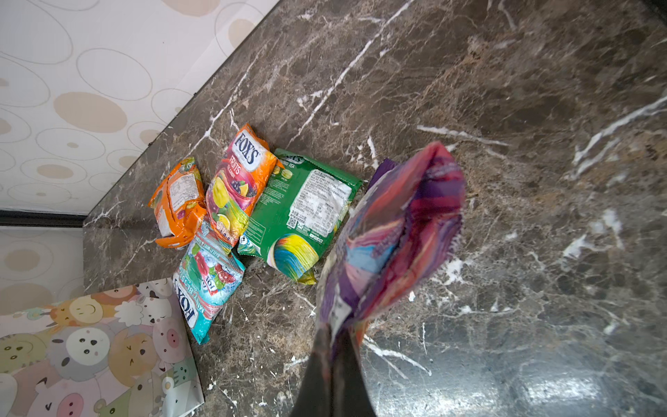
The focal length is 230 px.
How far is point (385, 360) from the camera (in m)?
0.244
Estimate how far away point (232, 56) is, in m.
0.430
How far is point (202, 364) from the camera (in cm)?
38.1
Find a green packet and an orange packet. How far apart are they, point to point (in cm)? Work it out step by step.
Green packet: at (309, 193), depth ≈ 26.5 cm
Orange packet: at (177, 203), depth ≈ 39.0 cm
Difference across the image ≈ 23.4 cm
Depth difference = 39.0 - 26.5 = 12.5 cm
Straight-line distance = sqrt(difference across the image^2 + depth difference^2) = sqrt(23.4^2 + 12.5^2) = 26.5 cm
